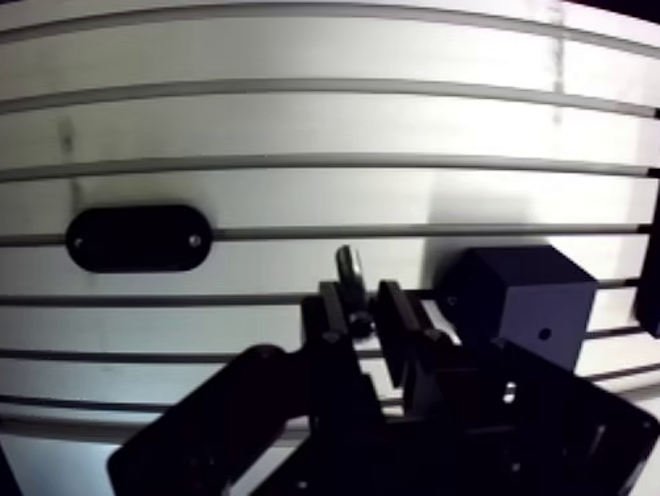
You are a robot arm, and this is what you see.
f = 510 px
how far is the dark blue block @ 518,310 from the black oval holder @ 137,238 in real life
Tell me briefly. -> ~0.252 m
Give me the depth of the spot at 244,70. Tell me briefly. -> Maybe 0.303 m.
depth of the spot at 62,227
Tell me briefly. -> Depth: 0.323 m.
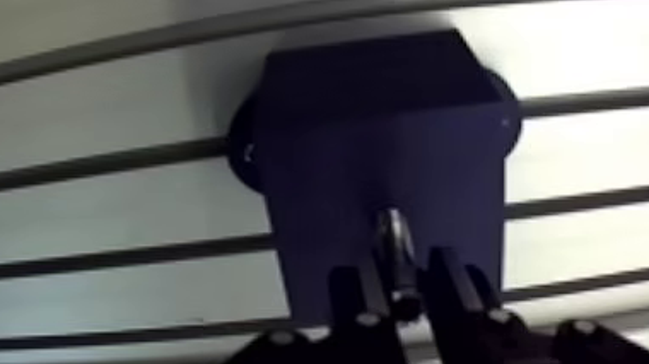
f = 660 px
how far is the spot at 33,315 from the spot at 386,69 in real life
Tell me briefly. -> ~0.227 m
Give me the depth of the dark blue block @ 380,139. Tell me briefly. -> Maybe 0.190 m.
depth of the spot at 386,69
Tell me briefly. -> Depth: 0.217 m.
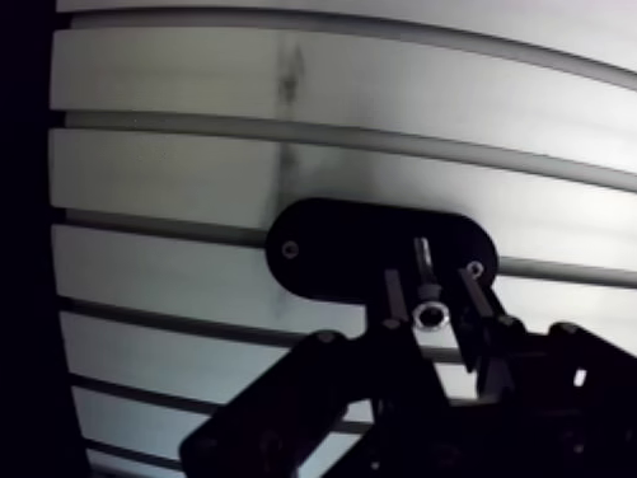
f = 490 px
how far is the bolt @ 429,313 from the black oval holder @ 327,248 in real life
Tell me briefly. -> ~0.056 m
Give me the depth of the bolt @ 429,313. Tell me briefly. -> Maybe 0.174 m.
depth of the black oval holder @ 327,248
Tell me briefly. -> Depth: 0.210 m.
